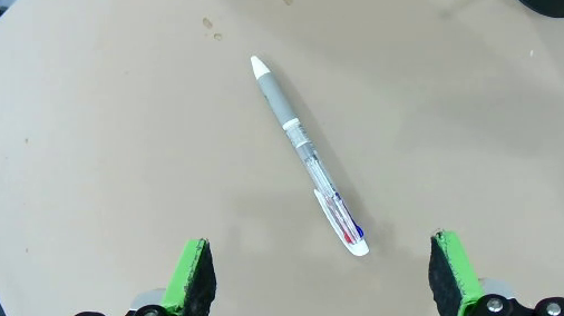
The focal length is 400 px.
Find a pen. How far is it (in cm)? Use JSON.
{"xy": [349, 233], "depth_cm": 23.4}
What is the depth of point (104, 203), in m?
0.267
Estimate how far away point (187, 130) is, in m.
0.263
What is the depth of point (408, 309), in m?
0.231
